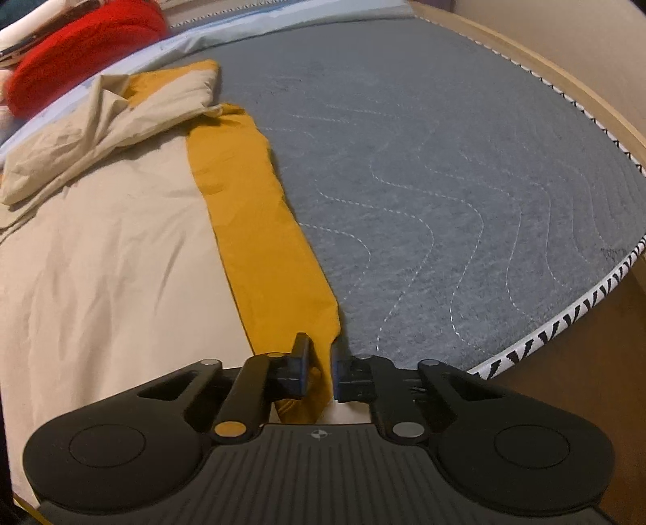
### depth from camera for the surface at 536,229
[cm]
roughly 19.0 cm

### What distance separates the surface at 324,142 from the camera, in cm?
roughly 25.3 cm

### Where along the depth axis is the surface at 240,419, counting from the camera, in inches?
roughly 2.4 in

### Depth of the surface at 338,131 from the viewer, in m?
roughly 0.262 m

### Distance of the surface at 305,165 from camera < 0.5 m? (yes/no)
yes

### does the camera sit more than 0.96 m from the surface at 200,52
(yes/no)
no

